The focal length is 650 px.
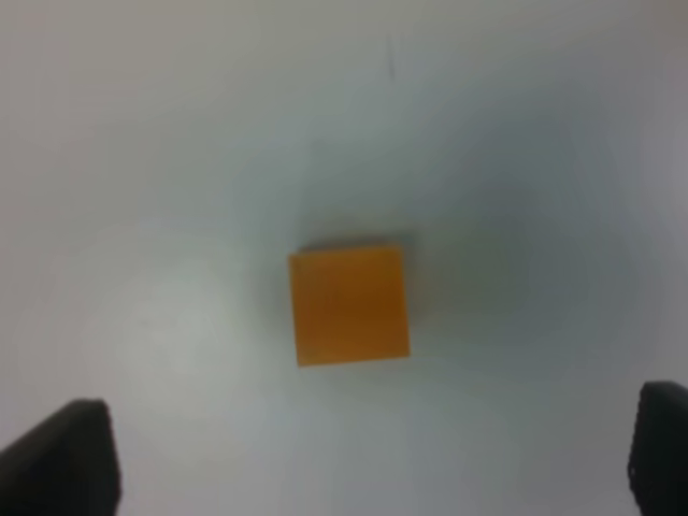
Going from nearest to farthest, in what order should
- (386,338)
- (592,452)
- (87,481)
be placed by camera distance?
(87,481) → (386,338) → (592,452)

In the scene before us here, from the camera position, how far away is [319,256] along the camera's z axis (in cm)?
22.7

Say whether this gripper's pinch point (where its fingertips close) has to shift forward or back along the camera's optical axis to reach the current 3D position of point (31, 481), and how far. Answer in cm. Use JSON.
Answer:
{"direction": "back", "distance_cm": 2.8}

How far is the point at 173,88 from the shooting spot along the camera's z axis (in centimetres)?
26.2

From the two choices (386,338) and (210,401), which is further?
(210,401)

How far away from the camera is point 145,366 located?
26.2 centimetres

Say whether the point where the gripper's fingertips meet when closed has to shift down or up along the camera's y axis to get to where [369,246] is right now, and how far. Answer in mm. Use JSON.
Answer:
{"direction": "up", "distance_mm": 37}

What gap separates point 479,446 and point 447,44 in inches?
6.38

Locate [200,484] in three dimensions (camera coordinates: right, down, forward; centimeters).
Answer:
(-5.7, 8.9, 26.2)

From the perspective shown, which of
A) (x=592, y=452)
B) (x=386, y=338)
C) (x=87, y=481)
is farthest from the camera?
(x=592, y=452)

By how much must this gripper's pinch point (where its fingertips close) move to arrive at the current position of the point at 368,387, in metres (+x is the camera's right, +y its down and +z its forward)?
(0.006, 0.020, 0.142)

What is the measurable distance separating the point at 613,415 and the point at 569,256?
6.6 cm

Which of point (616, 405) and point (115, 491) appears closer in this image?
point (115, 491)

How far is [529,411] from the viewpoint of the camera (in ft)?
0.86

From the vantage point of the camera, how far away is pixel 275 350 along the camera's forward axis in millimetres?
262

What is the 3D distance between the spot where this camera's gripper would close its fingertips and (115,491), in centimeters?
4.8

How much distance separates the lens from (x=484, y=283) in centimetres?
26.2

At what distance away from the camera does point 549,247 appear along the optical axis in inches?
10.31

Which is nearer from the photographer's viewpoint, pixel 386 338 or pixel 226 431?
pixel 386 338

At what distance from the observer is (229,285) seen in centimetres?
26.2

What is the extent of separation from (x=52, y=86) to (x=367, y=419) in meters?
0.18

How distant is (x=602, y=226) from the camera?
26.2 cm

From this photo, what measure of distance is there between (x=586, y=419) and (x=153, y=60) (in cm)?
22.5

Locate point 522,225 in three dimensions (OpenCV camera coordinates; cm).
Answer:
(7.3, -1.5, 26.2)

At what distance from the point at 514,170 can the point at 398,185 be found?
47mm

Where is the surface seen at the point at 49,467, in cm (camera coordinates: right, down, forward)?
(-4.3, 3.0, 9.6)
